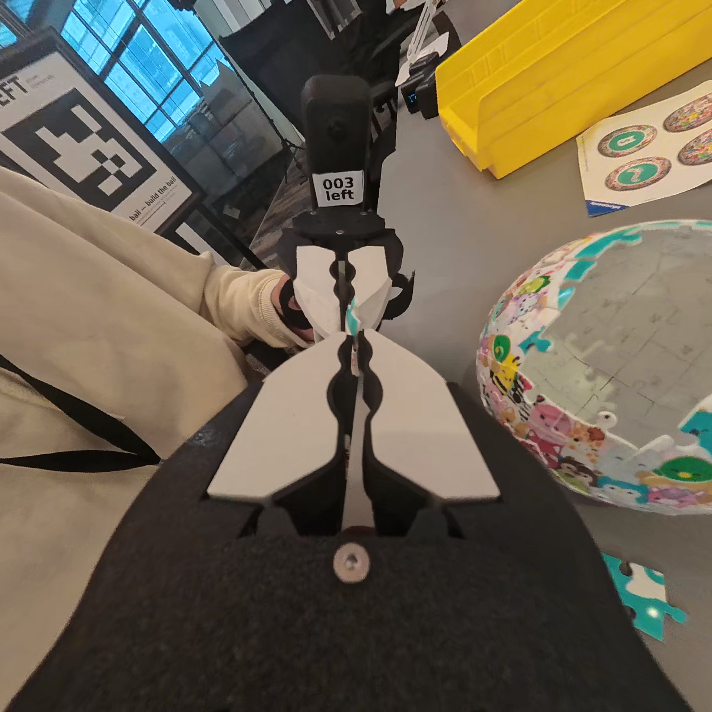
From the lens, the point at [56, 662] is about 4.2 cm away.
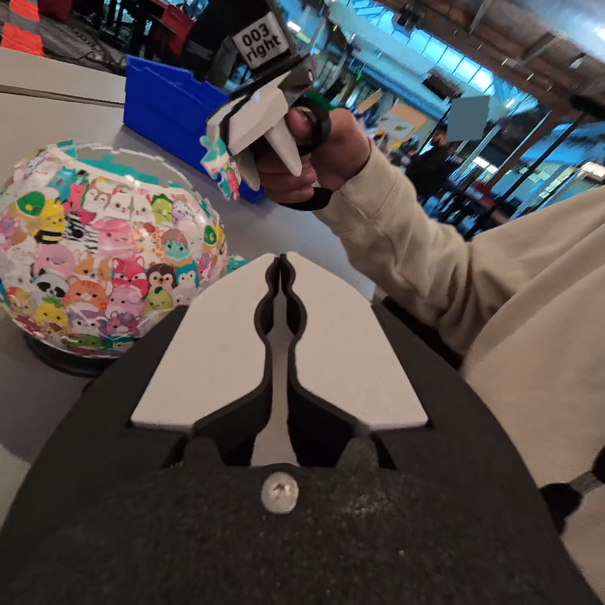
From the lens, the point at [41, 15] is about 287.5 cm away.
